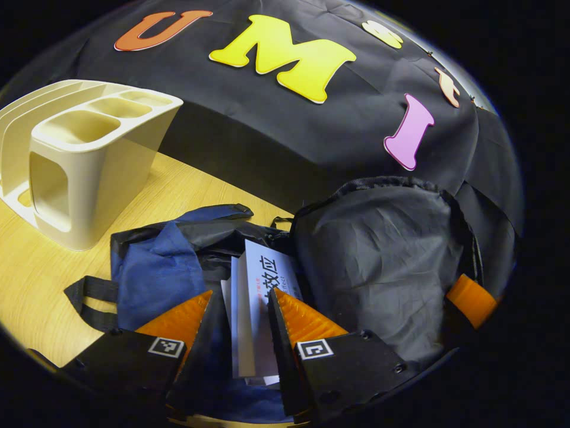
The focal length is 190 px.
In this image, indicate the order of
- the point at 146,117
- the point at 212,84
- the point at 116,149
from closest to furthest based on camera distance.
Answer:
the point at 116,149 < the point at 146,117 < the point at 212,84

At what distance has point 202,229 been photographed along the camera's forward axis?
0.667 feet

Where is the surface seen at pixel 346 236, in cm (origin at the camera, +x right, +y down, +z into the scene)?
(5.9, 2.4, 17.2)

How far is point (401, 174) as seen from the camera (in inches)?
19.61

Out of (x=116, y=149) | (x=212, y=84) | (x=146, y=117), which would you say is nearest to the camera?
(x=116, y=149)

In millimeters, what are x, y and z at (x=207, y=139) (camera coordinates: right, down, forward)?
(-185, -214, 404)

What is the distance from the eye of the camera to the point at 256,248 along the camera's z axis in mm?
196

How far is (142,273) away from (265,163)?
40.9cm

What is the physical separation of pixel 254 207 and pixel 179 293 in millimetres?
355

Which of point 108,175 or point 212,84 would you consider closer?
point 108,175

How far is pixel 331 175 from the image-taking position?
19.66 inches

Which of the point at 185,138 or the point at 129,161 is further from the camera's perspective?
the point at 185,138

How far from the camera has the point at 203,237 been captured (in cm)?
19.7

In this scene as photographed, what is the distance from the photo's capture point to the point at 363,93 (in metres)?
0.389

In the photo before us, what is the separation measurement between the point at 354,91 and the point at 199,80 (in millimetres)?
411

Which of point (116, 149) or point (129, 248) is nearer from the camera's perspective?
point (116, 149)

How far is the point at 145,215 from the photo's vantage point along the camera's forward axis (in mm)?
232

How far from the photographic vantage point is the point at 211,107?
0.364m

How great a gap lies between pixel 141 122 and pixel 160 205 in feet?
0.619

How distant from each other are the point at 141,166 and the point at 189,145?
0.243 metres

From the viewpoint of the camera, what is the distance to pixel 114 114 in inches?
5.75

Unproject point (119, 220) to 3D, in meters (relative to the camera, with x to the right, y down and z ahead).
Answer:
(-0.234, 0.009, 0.191)

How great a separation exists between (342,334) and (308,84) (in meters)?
0.544
